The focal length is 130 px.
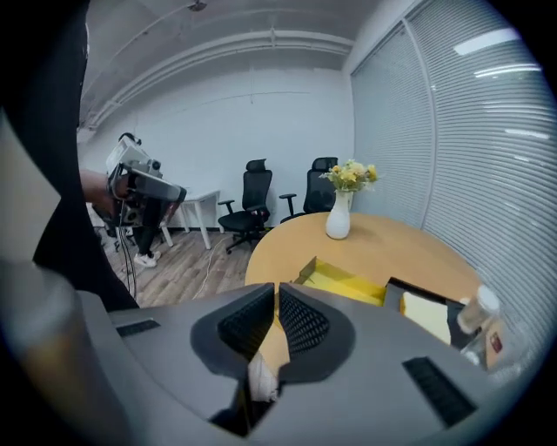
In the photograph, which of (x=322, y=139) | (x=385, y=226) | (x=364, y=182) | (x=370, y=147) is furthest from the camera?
(x=322, y=139)

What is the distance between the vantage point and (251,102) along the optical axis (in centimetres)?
144.8

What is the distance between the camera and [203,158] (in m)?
1.750

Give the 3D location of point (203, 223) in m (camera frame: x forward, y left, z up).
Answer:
(1.573, 0.995, -0.033)

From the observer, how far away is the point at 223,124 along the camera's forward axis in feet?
5.142

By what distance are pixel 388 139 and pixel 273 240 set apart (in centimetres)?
130.9

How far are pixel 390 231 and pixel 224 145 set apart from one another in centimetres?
213.3

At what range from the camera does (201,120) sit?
153.6 centimetres

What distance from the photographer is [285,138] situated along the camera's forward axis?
5.295 ft

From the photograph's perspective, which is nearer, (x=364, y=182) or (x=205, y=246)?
(x=364, y=182)

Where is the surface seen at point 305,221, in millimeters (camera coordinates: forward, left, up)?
(721, -149, -5)

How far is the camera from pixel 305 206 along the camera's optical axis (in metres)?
1.705

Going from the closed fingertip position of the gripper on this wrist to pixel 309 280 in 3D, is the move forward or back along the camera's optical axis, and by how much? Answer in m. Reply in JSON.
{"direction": "forward", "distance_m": 0.231}

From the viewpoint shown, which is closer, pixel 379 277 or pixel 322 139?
pixel 379 277

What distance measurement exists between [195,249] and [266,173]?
147.3 centimetres

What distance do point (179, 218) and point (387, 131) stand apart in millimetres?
3201

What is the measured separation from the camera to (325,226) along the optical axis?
0.666m

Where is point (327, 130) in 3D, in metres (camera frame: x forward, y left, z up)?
(1.502, -0.651, 1.222)

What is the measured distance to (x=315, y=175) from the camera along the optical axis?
1507mm

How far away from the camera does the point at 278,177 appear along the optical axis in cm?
181.5

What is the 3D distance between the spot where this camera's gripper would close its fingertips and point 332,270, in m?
0.284

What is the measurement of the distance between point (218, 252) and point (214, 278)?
48.1 cm

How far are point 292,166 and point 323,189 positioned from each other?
1.899 feet

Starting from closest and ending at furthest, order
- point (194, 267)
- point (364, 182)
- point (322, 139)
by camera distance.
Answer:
point (364, 182)
point (194, 267)
point (322, 139)

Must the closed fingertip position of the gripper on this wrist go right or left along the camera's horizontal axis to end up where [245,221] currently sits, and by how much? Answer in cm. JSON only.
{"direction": "left", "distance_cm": 37.9}

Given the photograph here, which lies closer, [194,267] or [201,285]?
[201,285]

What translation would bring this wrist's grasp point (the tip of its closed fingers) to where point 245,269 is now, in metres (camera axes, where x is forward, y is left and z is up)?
(1.261, 0.361, -0.483)
